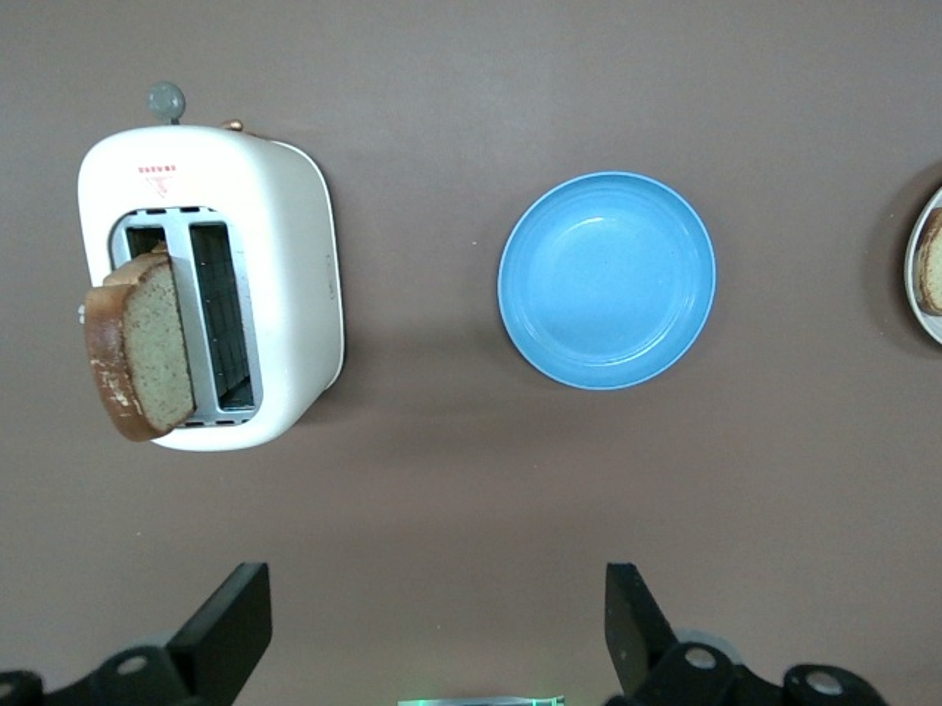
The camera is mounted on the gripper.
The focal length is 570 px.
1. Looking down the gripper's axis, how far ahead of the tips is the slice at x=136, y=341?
16.9 cm in the pointing direction.
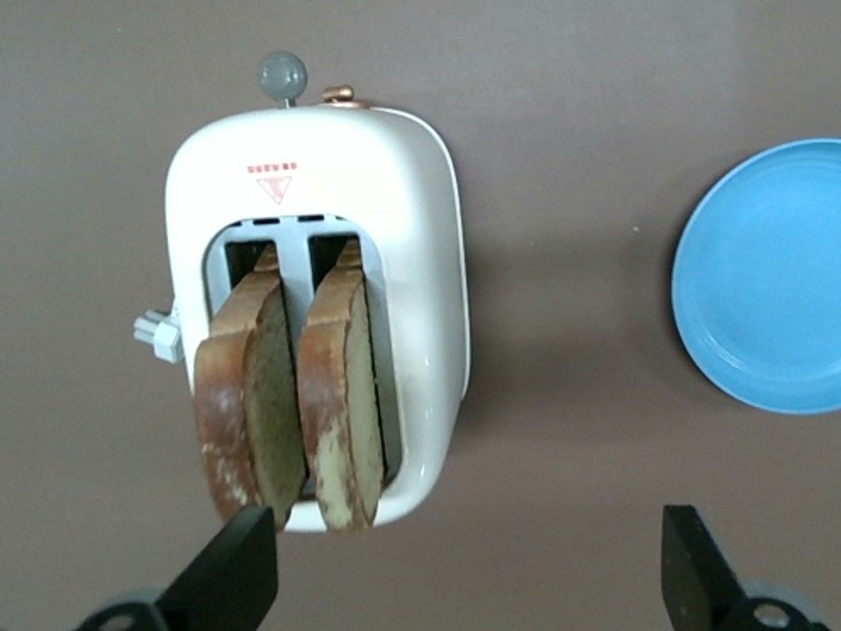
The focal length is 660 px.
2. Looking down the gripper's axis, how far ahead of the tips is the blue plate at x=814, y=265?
31.7 cm in the pointing direction.
